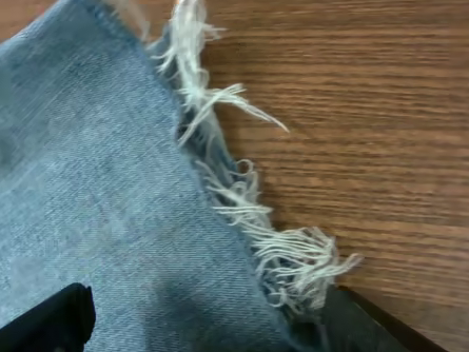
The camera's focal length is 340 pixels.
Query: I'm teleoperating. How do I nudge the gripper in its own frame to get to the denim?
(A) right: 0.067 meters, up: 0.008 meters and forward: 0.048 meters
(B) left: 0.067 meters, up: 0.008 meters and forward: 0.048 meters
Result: B
